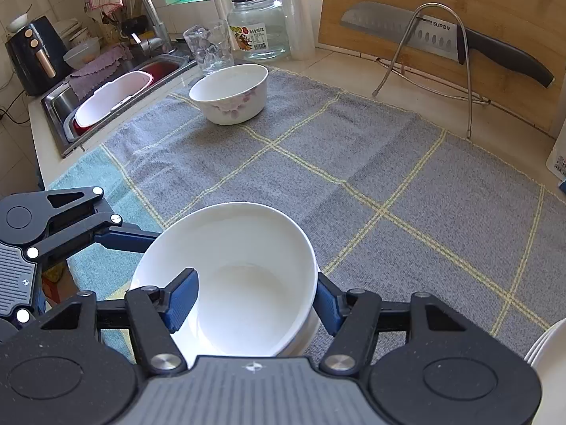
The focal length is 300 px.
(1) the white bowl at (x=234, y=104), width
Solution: 90mm
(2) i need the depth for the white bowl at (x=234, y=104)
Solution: 341mm
